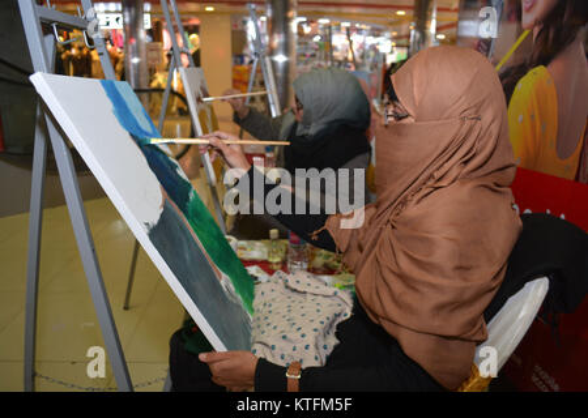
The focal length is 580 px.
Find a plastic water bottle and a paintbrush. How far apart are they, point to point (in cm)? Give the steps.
Plastic water bottle: at (297, 254), depth ≈ 186.1 cm
Paintbrush: at (208, 141), depth ≈ 136.8 cm
Difference across the image ≈ 36.9 cm
Depth difference = 186.1 − 136.8 = 49.3 cm
Distance = √(difference across the image² + depth difference²) = √(36.9² + 49.3²) = 61.6 cm
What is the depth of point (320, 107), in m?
2.046
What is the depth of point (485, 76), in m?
1.133
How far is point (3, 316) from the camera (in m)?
2.237
